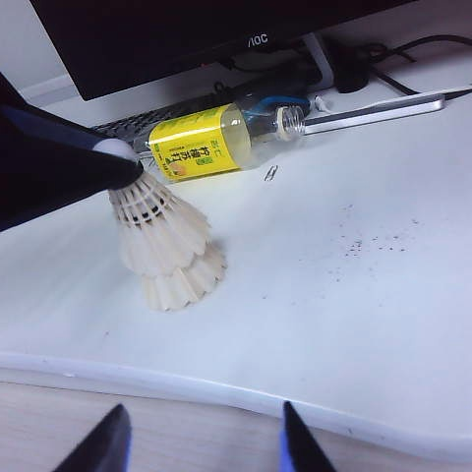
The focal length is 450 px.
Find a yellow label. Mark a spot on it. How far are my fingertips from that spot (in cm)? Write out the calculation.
Where the fingertips would meet: pixel (207, 408), depth ≈ 9.6 cm
Yellow label: pixel (188, 145), depth ≈ 43.4 cm
Forward = object depth - fingertip depth = 43.4 - 9.6 = 33.8 cm
Right of the fingertips ≈ -5.1 cm
Down from the fingertips ≈ -12.4 cm
Total distance = √(forward² + right² + down²) = √(33.8² + (-5.1)² + (-12.4)²) = 36.4 cm
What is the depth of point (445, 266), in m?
0.24
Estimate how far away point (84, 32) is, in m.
0.54
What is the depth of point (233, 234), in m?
0.35
